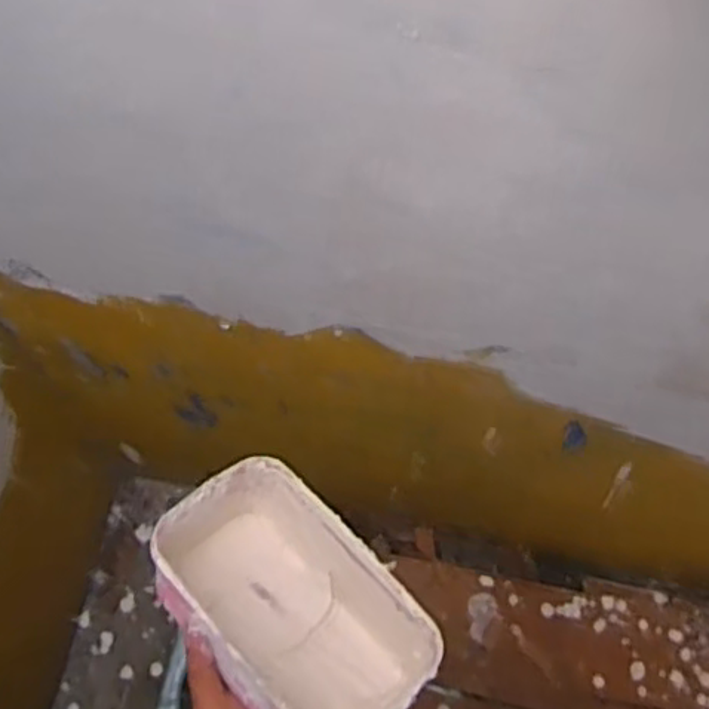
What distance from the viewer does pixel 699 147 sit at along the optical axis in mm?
619

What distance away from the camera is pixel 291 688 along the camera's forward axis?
0.602 meters

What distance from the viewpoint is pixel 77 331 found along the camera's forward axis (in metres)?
1.214

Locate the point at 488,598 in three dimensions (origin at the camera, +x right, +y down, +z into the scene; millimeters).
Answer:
(227, 411, 1500)

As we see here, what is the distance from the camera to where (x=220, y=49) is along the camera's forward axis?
2.059 ft

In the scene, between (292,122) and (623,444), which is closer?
(292,122)

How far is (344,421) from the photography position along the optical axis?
123.4 cm

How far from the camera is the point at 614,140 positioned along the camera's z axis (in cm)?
62.1

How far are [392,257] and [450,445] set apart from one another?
1.503 ft

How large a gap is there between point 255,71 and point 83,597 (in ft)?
3.788

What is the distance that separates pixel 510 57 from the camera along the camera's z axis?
55.4 cm

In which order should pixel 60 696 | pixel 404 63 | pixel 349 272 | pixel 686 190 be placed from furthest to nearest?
pixel 60 696 → pixel 349 272 → pixel 686 190 → pixel 404 63

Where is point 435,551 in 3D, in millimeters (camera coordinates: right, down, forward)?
(145, 349, 1583)

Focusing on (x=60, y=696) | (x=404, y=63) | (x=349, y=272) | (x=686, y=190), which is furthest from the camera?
(x=60, y=696)

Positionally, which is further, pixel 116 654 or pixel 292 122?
pixel 116 654

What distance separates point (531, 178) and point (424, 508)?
988 millimetres

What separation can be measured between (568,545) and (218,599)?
1.045 meters

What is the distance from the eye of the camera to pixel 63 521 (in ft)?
4.596

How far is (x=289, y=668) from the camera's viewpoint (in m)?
0.609

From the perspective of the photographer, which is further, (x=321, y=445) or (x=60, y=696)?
(x=60, y=696)

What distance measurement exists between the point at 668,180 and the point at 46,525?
3.462 ft

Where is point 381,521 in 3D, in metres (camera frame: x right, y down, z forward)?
(0.050, 0.300, 1.603)

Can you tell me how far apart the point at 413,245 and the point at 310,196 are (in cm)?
10.5
